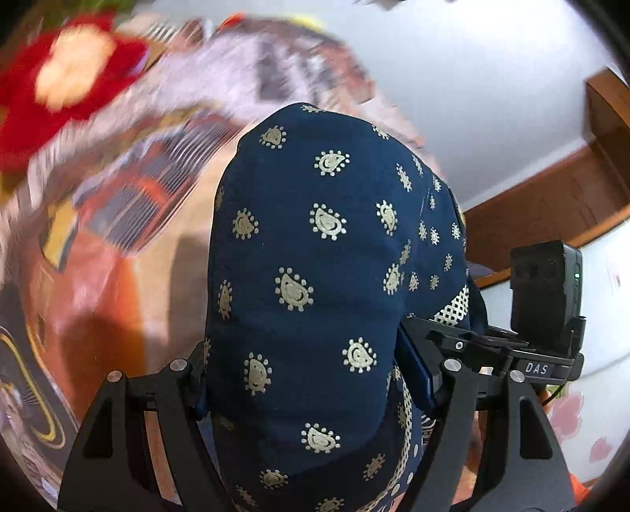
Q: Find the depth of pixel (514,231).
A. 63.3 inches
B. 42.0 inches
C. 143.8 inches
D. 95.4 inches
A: A
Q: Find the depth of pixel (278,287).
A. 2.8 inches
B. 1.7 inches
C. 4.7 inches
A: A
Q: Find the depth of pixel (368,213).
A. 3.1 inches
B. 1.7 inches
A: A
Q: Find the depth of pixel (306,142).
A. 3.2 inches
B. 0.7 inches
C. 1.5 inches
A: A
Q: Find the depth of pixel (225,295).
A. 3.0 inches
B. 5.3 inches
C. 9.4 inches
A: A
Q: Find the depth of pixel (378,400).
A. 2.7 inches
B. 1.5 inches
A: A
